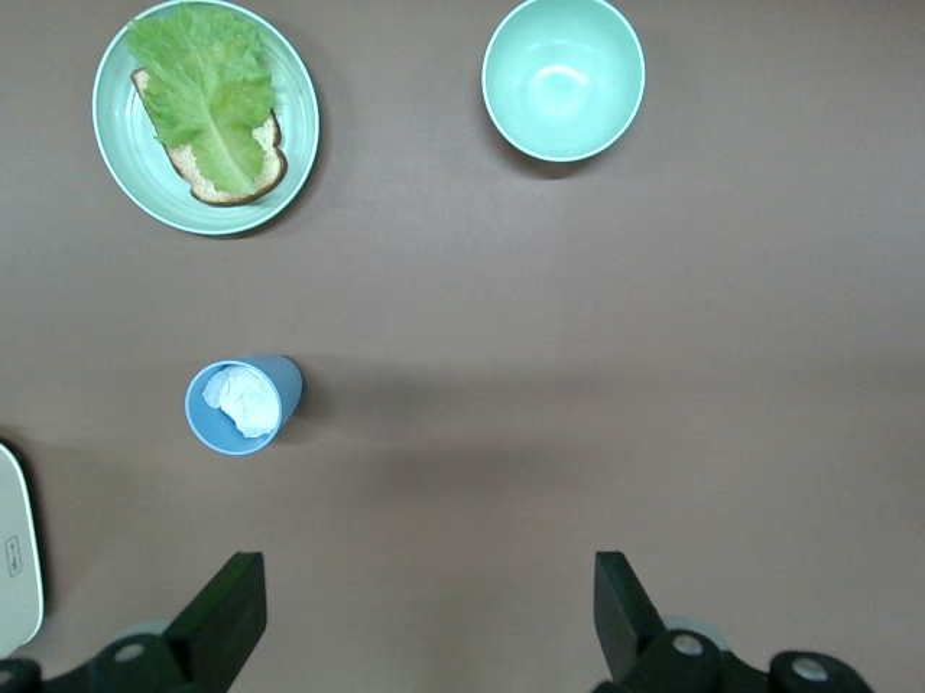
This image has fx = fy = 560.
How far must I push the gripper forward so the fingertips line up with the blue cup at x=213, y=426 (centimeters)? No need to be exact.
It's 32 centimeters.
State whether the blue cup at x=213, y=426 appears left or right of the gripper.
That's left.
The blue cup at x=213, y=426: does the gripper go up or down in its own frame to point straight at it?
The gripper should go down.
